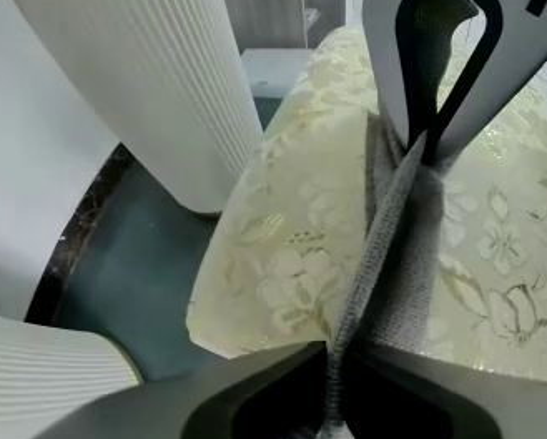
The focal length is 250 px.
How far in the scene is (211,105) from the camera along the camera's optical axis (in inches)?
17.68

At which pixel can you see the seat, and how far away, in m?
(522, 271), 0.096 m

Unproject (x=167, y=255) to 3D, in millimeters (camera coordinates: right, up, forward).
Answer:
(-295, -97, 693)

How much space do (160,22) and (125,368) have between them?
0.677 metres

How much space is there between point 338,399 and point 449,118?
136mm

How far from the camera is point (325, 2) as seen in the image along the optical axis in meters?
1.189

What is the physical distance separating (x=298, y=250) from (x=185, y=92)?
382 mm

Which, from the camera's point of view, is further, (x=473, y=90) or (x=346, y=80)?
(x=346, y=80)

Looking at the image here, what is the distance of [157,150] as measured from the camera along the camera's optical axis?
18.55 inches

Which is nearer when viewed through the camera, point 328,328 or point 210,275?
point 328,328

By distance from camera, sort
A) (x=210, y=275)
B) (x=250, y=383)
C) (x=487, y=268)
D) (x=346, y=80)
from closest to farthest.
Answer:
(x=250, y=383)
(x=487, y=268)
(x=210, y=275)
(x=346, y=80)

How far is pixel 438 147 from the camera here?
107mm

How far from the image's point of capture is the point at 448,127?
97 millimetres

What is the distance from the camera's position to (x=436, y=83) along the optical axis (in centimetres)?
11.2

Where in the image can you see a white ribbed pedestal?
[123, 10]

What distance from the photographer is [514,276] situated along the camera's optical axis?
0.317ft

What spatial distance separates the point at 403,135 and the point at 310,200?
0.210 feet

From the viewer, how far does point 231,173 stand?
59.2cm

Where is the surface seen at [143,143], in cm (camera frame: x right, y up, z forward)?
(-24.4, 13.8, 45.4)

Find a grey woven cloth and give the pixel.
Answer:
[396,241]
